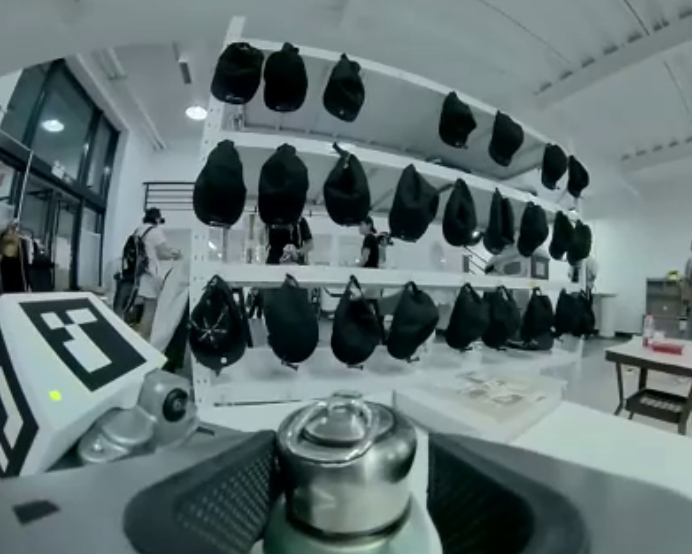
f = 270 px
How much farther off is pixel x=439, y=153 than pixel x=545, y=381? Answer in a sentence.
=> Depth difference is 120.8 centimetres.
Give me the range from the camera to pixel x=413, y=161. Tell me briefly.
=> 94.7 centimetres.
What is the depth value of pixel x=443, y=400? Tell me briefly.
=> Depth: 34.2 centimetres.
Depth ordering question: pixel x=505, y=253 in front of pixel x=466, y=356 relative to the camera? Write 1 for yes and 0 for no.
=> 0
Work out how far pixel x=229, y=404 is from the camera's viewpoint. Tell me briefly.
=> About 72.1 centimetres from the camera.
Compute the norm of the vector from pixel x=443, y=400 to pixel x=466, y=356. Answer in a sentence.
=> It's about 97.5 centimetres.
